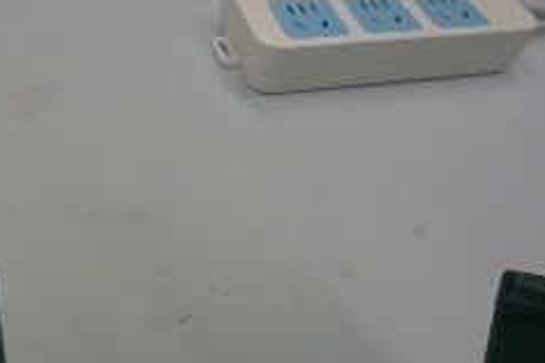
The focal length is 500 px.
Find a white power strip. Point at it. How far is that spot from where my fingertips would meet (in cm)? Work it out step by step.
Where the fingertips would meet: pixel (239, 287), depth ≈ 11.2 cm
White power strip: pixel (315, 33), depth ≈ 24.5 cm
Forward = object depth - fingertip depth = 24.5 - 11.2 = 13.3 cm
Right of the fingertips ≈ 4.7 cm
Down from the fingertips ≈ -11.6 cm
Straight-line distance = sqrt(forward^2 + right^2 + down^2) = sqrt(13.3^2 + 4.7^2 + (-11.6)^2) = 18.3 cm
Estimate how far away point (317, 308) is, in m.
0.19
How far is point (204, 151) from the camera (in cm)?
23.3
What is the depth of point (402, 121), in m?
0.26
